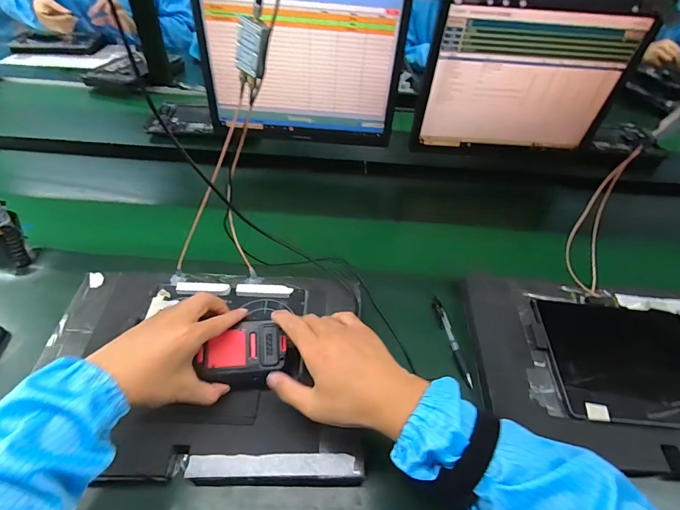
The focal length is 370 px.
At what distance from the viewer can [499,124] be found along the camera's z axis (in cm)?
74.7

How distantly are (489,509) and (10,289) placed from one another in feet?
2.170

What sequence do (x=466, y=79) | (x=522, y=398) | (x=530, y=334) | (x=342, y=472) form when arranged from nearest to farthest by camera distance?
(x=342, y=472), (x=522, y=398), (x=530, y=334), (x=466, y=79)

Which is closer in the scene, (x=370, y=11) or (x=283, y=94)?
(x=370, y=11)

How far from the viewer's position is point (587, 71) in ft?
2.198

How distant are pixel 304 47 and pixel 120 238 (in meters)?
0.502

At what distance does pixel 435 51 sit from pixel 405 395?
1.901ft

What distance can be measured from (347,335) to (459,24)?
1.797 feet

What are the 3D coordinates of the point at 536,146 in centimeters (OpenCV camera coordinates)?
(40.9, -22.5, 78.2)

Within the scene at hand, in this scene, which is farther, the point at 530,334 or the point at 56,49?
the point at 56,49

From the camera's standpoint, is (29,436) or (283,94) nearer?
(29,436)

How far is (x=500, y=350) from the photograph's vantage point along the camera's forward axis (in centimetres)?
49.1

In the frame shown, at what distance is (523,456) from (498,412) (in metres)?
0.162

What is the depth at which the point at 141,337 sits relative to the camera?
0.351m

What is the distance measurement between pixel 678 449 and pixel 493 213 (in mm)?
559

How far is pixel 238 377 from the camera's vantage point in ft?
1.408

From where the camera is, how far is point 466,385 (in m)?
0.480

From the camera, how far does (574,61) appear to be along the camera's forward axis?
650 millimetres

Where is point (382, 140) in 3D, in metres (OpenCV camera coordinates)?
(0.088, -0.234, 0.769)

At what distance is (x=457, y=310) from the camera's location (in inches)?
21.41

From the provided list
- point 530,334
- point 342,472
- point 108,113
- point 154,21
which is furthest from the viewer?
point 108,113

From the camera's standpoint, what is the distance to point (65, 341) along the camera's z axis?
1.513ft

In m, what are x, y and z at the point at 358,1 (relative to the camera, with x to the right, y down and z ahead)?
(0.029, -0.408, 0.609)
